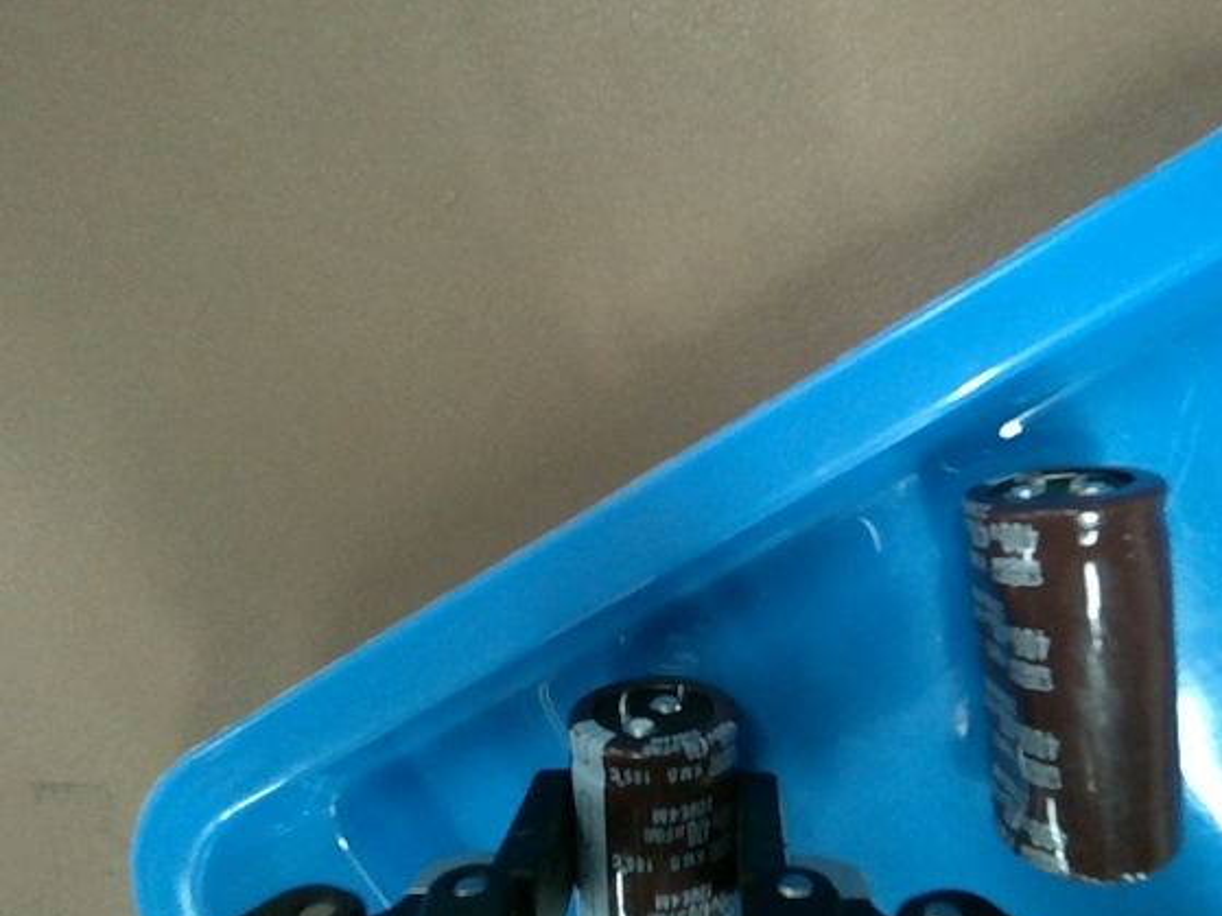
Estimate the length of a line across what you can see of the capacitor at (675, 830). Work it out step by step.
True size ≈ 2.7 cm
Edges: (577, 832), (734, 830)
Size in the image = √((734 − 577)² + (832 − 830)²) = 157 px
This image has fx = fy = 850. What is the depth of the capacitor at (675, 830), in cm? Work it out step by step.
Distance = focal length × true size / size in the image = 850 × 2.7 / 157 = 14.6 cm
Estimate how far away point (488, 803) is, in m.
0.172
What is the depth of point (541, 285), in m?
0.151
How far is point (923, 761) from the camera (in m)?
0.159
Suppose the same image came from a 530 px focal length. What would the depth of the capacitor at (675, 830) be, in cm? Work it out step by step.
Distance = focal length × true size / size in the image = 530 × 2.7 / 157 = 9.1 cm
